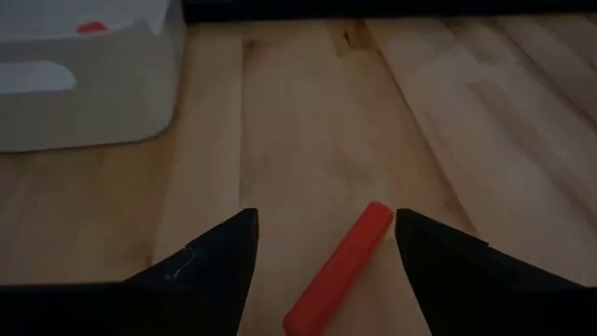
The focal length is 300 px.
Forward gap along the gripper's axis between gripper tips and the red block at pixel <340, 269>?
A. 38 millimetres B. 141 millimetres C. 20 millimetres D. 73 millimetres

C

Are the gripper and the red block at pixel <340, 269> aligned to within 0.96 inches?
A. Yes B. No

B

